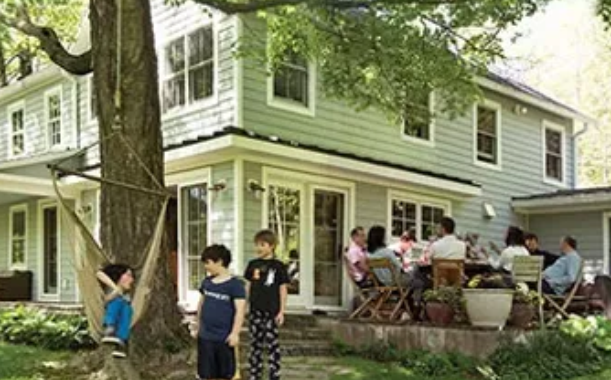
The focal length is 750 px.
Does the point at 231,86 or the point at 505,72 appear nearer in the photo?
the point at 231,86

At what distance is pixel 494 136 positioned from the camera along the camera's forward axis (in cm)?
1582

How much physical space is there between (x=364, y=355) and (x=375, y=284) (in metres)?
1.33

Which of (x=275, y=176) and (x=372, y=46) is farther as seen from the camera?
(x=275, y=176)

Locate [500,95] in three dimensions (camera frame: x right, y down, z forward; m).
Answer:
(4.06, -1.97, 15.66)

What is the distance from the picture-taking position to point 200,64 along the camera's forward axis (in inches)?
455

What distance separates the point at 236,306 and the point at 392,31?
404 centimetres

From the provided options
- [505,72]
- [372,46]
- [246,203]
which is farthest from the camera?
[505,72]

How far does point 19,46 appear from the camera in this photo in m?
20.6

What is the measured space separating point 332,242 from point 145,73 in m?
5.19

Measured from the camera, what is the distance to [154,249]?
651 centimetres

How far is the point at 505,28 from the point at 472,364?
3673 mm

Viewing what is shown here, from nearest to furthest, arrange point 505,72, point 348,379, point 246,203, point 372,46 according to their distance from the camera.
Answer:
point 348,379, point 372,46, point 246,203, point 505,72

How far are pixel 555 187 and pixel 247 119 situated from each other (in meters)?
9.45

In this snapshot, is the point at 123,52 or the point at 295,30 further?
the point at 295,30

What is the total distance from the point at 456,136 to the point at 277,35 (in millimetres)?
6578

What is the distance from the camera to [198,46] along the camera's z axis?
1164 cm

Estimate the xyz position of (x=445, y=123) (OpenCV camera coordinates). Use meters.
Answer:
(2.72, -1.30, 14.62)

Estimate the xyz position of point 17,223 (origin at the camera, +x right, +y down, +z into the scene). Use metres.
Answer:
(-6.47, 0.76, 16.82)

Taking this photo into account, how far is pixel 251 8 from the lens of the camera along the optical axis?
8164 millimetres

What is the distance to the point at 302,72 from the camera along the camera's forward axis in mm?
11820

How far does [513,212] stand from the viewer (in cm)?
1621

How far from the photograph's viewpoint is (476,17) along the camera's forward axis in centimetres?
794
